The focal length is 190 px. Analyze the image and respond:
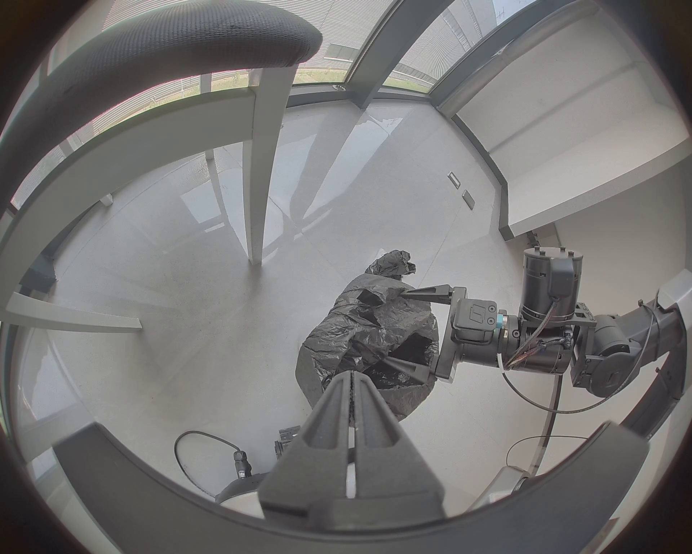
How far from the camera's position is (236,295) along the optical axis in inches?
15.59

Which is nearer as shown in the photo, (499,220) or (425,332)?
(425,332)

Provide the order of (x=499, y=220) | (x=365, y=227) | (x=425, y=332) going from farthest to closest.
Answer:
(x=499, y=220)
(x=365, y=227)
(x=425, y=332)

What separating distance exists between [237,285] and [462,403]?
3.125 ft

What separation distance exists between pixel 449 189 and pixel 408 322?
1.059 m

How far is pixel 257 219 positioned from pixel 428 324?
12.44 inches

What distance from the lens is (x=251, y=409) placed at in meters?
0.348

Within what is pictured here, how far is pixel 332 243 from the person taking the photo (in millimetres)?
541

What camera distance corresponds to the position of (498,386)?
0.784m

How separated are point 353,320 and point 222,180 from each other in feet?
1.732

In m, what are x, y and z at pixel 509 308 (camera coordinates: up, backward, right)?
(-0.207, -1.021, 1.117)

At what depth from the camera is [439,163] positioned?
1009 millimetres

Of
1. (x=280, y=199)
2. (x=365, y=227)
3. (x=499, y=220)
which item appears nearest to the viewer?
(x=280, y=199)

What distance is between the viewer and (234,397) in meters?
0.338

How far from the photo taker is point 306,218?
0.523 m

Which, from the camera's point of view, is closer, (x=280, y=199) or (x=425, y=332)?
(x=425, y=332)

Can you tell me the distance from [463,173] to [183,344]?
1786 mm

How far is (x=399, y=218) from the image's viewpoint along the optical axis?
27.33 inches

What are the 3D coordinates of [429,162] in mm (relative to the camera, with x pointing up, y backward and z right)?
(689, -945, 492)

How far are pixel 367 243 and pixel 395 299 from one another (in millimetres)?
360

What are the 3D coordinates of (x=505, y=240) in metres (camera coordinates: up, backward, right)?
(0.310, -1.246, 1.324)

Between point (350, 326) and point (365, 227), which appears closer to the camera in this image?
point (350, 326)

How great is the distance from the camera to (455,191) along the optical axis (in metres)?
0.998
